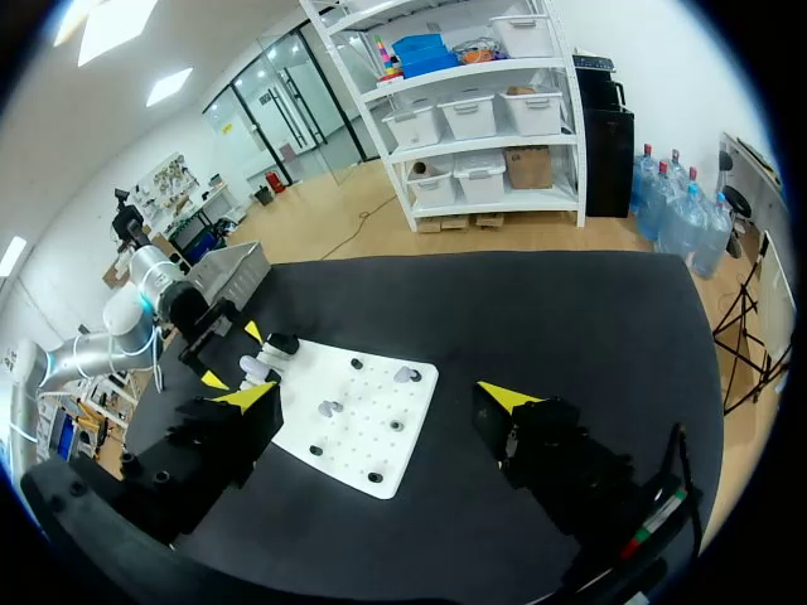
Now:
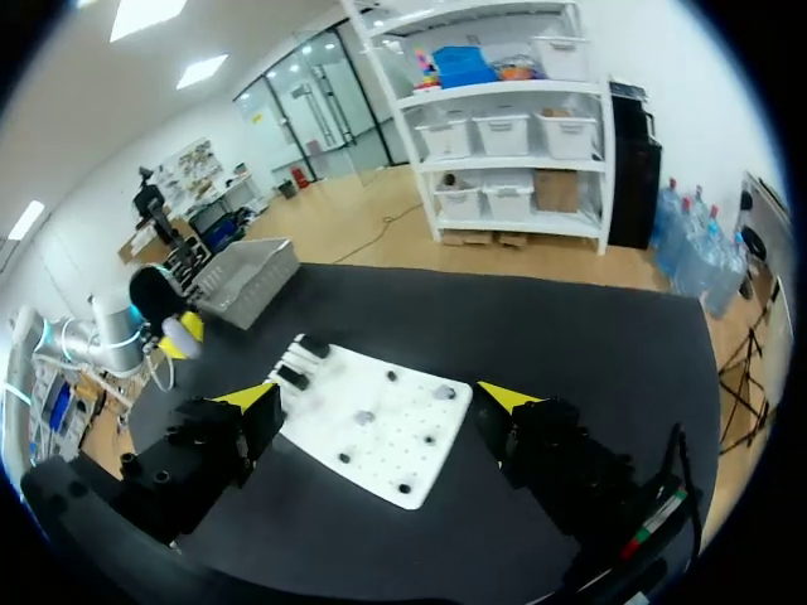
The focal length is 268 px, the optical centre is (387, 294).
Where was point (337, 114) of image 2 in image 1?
[306, 115]
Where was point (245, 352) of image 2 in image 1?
[223, 356]
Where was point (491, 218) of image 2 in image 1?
[465, 202]
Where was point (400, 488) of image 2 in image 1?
[370, 477]
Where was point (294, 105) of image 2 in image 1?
[263, 111]
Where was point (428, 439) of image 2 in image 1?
[395, 424]
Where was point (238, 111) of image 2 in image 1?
[209, 123]
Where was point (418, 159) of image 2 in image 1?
[387, 151]
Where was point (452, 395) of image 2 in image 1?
[415, 376]
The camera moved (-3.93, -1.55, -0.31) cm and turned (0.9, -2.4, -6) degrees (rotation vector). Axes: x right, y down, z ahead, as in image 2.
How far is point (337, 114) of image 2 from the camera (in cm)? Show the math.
Same point in image 1: (306, 115)
Lens distortion: too large to triangulate
Estimated depth ≈ 257.1 cm
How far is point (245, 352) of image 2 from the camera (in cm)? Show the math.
Same point in image 1: (223, 356)
Lens distortion: too large to triangulate
Estimated depth ≈ 47.1 cm
